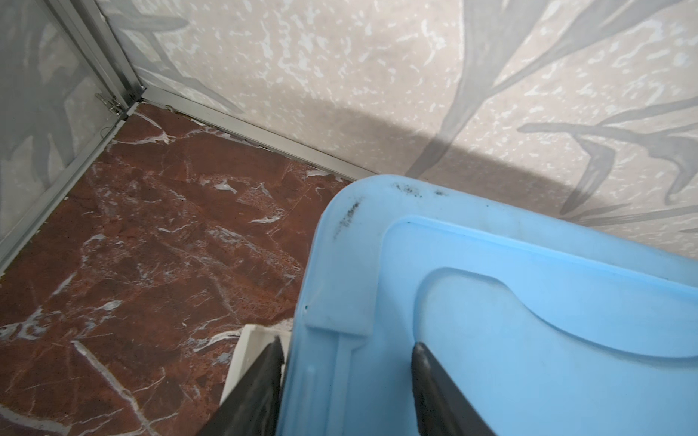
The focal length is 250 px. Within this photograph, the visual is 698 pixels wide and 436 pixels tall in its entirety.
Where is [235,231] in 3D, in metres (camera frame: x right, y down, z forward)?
(-0.123, 0.013, 0.272)

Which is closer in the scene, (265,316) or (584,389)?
(584,389)

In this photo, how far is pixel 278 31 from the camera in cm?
23.1

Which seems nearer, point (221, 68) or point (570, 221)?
point (221, 68)

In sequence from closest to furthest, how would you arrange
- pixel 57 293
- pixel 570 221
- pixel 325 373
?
pixel 325 373
pixel 57 293
pixel 570 221

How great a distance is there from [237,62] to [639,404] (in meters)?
0.377

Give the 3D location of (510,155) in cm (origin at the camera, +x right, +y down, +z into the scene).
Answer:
(18.6, -6.7, 29.1)

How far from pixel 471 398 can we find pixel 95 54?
1.386 ft

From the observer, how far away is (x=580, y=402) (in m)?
0.109

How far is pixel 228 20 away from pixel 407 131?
0.208 metres

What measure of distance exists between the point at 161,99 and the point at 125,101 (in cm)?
4.1

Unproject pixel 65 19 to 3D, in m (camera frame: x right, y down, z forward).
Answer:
(-0.267, -0.175, 0.231)

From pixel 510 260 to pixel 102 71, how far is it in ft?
1.388

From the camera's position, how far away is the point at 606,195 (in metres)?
0.307

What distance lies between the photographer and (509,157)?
293 mm

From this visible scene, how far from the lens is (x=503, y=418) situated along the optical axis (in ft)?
0.323

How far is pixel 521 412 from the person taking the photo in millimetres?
101

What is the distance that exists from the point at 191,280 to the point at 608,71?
0.398 meters

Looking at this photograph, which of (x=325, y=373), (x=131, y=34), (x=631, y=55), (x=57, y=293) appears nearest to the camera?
(x=325, y=373)

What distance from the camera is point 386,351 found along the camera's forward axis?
3.66 inches

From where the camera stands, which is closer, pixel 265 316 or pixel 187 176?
pixel 265 316

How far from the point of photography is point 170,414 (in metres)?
0.207

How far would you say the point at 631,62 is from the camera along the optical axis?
7.58 inches
